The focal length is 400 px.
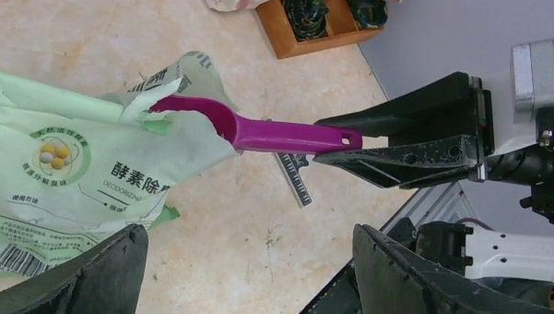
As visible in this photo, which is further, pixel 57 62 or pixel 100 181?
pixel 57 62

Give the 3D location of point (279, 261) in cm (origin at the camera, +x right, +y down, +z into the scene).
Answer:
(0.3, 15.2, 57.3)

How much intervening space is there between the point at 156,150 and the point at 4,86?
109 mm

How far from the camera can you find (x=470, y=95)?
0.303m

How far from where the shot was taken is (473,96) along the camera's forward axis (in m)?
0.303

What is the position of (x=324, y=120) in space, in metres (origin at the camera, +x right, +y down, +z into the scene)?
(0.041, -0.031, 0.353)

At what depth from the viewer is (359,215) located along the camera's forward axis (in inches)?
27.53

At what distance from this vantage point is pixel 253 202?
576 mm

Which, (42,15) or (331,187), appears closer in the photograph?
(42,15)

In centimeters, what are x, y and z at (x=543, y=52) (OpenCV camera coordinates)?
(16.0, -6.2, 25.4)

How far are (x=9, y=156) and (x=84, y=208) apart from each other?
0.063 metres

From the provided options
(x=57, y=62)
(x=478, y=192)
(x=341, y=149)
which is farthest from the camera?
(x=478, y=192)

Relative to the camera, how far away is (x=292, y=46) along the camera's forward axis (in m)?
0.656

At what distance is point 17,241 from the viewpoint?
0.336m

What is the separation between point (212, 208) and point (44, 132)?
28.5cm

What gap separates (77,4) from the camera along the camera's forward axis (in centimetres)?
50.2

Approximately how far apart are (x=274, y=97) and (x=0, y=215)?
0.444 metres

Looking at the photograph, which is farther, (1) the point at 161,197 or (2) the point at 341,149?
(2) the point at 341,149

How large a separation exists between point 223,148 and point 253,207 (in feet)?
0.894

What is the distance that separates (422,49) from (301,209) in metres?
0.446

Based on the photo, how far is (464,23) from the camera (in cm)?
77.0

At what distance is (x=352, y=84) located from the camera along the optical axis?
789 mm

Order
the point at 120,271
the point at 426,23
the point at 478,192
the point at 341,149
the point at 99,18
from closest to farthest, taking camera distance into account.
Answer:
the point at 120,271 → the point at 341,149 → the point at 99,18 → the point at 426,23 → the point at 478,192
